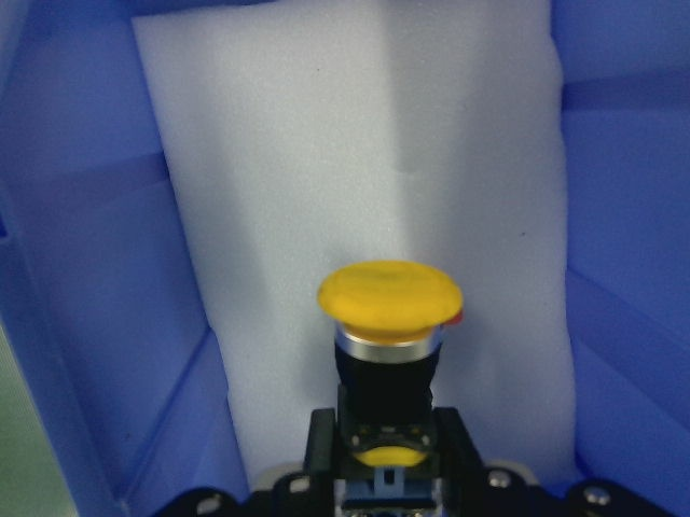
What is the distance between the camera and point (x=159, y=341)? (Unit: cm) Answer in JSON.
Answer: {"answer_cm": 18.0}
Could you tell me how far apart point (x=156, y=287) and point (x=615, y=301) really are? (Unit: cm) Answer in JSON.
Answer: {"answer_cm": 18.2}
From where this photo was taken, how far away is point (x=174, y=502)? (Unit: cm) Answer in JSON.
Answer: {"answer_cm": 10.6}
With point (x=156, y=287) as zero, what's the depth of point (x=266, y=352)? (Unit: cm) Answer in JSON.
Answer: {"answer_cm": 5.5}
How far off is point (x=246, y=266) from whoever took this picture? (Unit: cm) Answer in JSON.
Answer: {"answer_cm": 23.1}
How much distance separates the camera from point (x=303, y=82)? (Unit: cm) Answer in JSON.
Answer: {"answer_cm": 21.2}
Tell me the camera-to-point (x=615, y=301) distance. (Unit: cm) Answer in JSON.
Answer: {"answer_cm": 20.5}
